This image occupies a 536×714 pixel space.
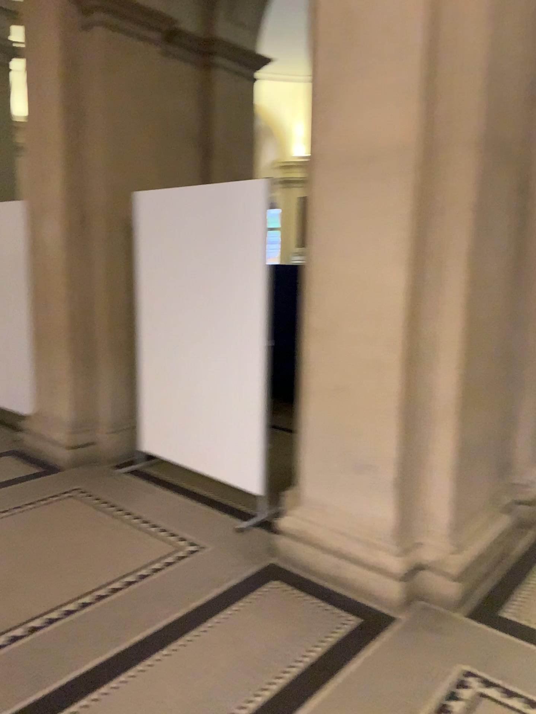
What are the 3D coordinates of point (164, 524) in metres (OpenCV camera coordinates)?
(-0.59, 0.96, 3.36)

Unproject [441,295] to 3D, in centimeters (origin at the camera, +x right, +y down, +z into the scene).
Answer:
(74, -26, 256)

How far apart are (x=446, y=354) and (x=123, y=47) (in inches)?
123

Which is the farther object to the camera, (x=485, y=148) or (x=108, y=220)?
(x=108, y=220)

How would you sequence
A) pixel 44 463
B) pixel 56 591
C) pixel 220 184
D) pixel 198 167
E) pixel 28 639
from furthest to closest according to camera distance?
pixel 198 167, pixel 44 463, pixel 220 184, pixel 56 591, pixel 28 639

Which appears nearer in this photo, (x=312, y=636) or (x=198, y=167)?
(x=312, y=636)

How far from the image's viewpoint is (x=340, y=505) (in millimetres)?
2803

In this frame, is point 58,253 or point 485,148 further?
point 58,253

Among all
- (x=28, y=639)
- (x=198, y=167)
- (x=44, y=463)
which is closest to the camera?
(x=28, y=639)

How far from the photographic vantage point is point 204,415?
3748 millimetres

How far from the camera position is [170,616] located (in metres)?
2.50

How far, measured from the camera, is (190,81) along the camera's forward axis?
4621mm

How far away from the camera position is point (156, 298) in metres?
3.94

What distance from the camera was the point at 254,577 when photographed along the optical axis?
284 centimetres

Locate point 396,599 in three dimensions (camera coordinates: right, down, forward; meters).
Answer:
(0.56, 1.08, 2.61)

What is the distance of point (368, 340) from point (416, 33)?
49.3 inches

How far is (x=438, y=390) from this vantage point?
2613mm

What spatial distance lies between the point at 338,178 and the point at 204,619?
78.2 inches

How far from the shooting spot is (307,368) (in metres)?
2.91

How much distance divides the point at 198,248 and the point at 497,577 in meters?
2.41

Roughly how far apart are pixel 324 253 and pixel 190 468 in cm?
185

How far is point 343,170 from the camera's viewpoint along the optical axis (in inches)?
103

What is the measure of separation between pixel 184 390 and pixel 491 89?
2432 millimetres
